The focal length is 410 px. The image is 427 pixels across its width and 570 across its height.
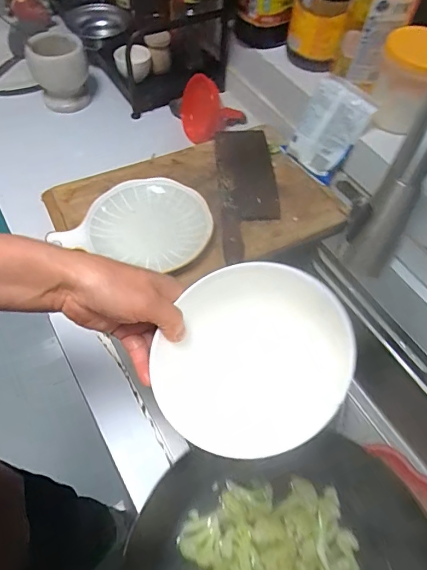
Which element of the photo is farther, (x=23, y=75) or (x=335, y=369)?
(x=23, y=75)

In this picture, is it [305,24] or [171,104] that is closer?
[305,24]

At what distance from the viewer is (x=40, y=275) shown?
287 mm

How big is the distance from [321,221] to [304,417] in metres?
0.457

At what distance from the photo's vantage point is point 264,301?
32.6 cm

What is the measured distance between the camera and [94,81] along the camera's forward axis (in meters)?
0.904

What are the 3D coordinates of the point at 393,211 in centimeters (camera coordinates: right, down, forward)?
(15.9, -6.5, 35.8)

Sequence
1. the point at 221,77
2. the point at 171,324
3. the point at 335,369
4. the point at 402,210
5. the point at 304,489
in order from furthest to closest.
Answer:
the point at 221,77 → the point at 304,489 → the point at 402,210 → the point at 171,324 → the point at 335,369

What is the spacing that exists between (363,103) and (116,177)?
42.0 centimetres

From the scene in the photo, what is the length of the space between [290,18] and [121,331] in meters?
0.693

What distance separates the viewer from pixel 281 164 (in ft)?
2.419

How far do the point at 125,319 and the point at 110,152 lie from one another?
0.690m

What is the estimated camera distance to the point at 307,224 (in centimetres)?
65.9

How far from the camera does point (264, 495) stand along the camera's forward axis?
1.468ft

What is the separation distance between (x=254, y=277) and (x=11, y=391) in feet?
4.214

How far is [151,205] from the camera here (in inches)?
25.73

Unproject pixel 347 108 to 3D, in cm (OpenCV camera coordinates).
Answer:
(21.3, -28.0, 64.2)

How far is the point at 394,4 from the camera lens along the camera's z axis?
0.602m

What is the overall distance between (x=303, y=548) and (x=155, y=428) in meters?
0.213

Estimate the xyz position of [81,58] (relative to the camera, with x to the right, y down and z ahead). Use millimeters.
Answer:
(-248, -424, 760)

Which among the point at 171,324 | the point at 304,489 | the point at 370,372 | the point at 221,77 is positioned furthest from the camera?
the point at 221,77

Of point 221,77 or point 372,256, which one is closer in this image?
point 372,256

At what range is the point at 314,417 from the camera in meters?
0.263
